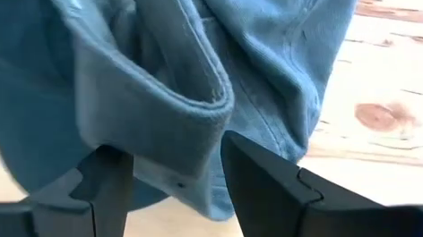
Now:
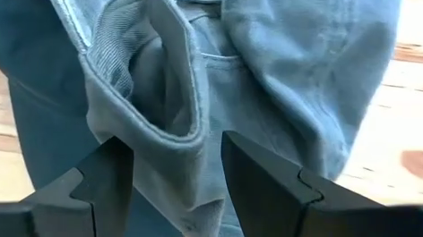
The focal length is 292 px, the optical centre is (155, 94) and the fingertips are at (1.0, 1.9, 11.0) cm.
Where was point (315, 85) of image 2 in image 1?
[288, 44]
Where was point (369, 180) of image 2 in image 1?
[325, 132]
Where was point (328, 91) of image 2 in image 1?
[300, 49]
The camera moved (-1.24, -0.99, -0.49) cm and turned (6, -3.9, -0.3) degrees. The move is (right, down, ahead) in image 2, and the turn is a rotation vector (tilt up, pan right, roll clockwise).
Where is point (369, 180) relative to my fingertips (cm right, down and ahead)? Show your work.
In image 1: (325, 132)
Lens distortion: small, but the shift is too small to rely on once the turn is undone
Depth ≈ 18.7 cm
Right of the camera ≈ 14.0 cm
Down from the camera ≈ 5.6 cm
Offset = (right, down, depth) - fingertips = (14.0, 5.6, 18.7) - (1.0, 1.9, 11.0) = (13.0, 3.7, 7.7) cm
Would the fingertips close on that exact spot? no
